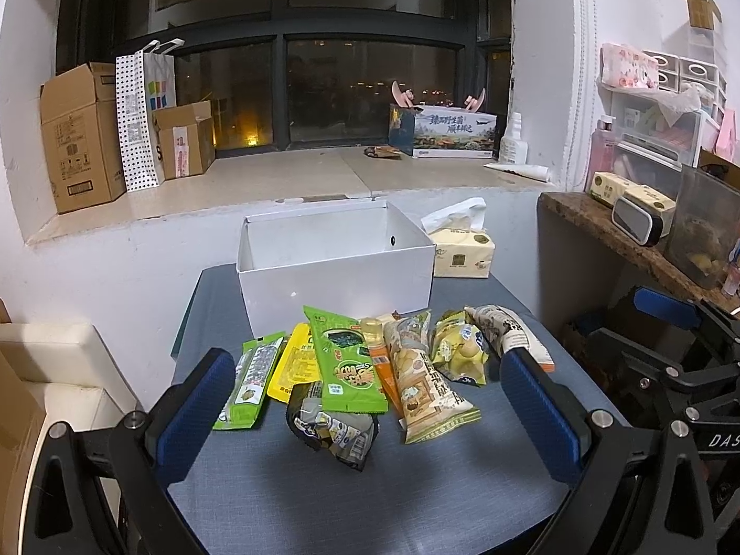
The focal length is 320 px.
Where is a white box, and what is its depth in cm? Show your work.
Position in the image: (356, 258)
Edge pixels: (239, 277), (434, 246)
Apparent span = √((434 − 239)² + (277 − 246)²) = 197 px
Real span ≈ 27.9 cm
Depth = focal length × real span ÷ apparent span = 320 × 27.9 ÷ 197 = 45.3 cm
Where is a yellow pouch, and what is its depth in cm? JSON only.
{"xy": [298, 365], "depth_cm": 37.4}
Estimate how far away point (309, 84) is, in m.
1.011
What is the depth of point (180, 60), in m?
0.828
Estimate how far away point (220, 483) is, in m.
0.250
